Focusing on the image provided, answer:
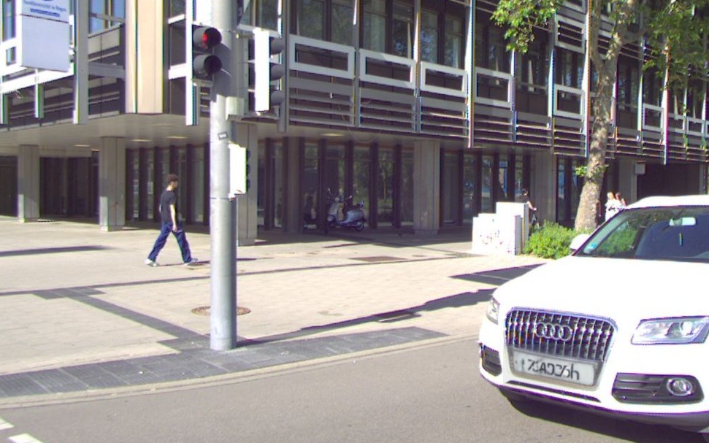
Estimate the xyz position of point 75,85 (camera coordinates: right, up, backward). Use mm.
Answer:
(-6047, 2840, -15861)

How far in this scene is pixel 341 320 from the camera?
9.18 metres

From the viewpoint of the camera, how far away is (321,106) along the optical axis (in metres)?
18.6

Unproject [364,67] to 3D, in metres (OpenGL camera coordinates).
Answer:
(0.29, 4.00, -19.48)

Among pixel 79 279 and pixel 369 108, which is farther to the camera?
pixel 369 108

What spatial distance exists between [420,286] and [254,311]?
11.0 ft

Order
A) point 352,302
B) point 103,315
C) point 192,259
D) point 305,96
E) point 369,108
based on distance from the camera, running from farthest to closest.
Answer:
point 369,108, point 305,96, point 192,259, point 352,302, point 103,315

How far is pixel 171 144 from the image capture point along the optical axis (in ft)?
94.0

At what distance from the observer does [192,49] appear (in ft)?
23.9

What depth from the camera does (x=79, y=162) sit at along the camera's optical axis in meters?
39.3

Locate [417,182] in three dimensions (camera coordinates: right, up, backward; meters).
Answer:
(2.13, 1.27, -24.12)

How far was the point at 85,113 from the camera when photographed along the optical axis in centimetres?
1596

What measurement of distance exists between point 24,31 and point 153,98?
2.92 meters

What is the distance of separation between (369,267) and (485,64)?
11214mm

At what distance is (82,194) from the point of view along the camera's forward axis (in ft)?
116

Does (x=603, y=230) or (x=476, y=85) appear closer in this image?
(x=603, y=230)

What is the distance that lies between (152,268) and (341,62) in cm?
901

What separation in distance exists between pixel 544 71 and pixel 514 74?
400 cm

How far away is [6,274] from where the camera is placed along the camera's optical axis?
1252cm

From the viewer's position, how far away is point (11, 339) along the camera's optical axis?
7861mm

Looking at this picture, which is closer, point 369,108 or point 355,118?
point 355,118

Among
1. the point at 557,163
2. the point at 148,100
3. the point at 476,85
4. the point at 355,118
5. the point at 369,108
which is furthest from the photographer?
the point at 557,163

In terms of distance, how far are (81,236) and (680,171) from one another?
3218cm
